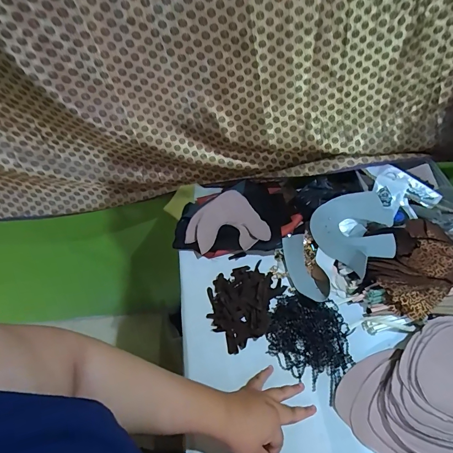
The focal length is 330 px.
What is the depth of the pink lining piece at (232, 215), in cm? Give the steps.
Endpoints: (185, 243), (244, 196)
Actual size ≈ 17.4 cm
Apparent size = sqrt((244 - 185)^2 + (243 - 196)^2) = 75 px
Depth = focal length * actual size / apparent size = 330 * 17.4 / 75 = 76.6 cm
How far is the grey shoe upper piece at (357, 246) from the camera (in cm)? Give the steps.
Endpoints: (362, 192), (362, 279)
Actual size ≈ 18.7 cm
Apparent size = 279 - 192 = 87 px
Depth = focal length * actual size / apparent size = 330 * 18.7 / 87 = 70.9 cm
